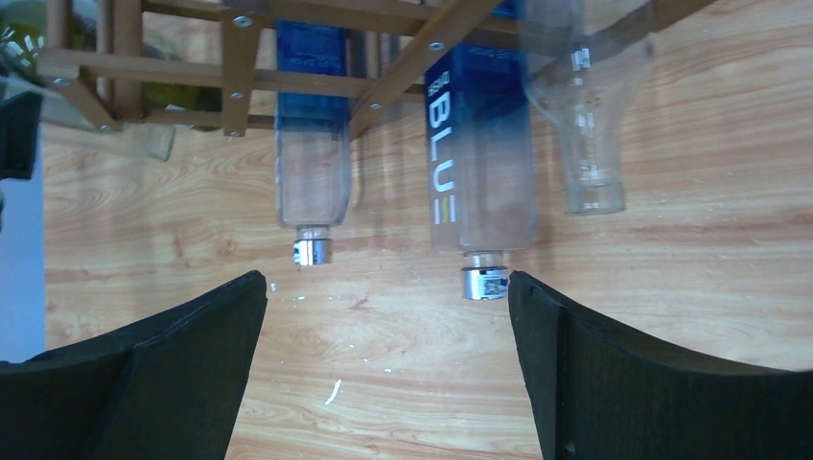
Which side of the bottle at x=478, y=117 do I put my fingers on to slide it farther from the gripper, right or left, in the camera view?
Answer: left
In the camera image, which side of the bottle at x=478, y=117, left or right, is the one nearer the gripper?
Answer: left
